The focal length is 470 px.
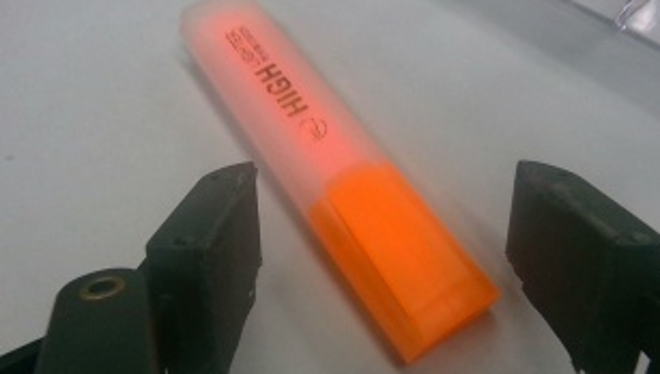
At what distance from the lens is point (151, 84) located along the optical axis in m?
0.15

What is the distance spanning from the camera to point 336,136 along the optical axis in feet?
0.38

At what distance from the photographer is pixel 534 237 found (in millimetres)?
84

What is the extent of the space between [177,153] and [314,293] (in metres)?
0.06

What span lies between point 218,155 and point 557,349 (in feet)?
0.32

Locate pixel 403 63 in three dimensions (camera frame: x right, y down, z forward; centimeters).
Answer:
(2.2, -3.8, 14.3)

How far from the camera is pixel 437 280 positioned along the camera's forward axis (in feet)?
0.31

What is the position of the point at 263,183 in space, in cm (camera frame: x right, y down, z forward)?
(-1.7, -0.1, 12.5)

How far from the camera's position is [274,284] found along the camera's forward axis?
0.11 meters

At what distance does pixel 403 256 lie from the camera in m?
0.10

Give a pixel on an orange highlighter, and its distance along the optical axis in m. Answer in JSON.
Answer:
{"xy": [342, 188], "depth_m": 0.106}

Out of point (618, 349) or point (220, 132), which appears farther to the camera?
point (220, 132)

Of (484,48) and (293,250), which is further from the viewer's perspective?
(484,48)

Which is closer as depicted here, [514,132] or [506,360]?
[506,360]

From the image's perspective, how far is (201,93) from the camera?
143 mm

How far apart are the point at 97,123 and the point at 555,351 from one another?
0.14m

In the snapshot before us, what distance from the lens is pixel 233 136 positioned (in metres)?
0.13

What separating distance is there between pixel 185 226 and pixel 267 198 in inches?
1.97
